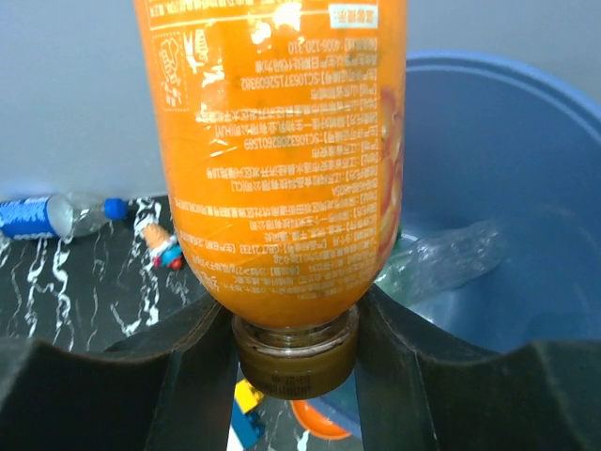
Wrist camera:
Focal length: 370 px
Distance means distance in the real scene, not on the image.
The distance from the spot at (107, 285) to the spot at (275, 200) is fifty-three centimetres.
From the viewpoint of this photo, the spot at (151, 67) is eight centimetres away.
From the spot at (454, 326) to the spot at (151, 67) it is forty-two centimetres.
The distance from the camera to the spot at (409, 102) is twenty-eight centimetres.
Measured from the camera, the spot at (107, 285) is fifty-two centimetres away.
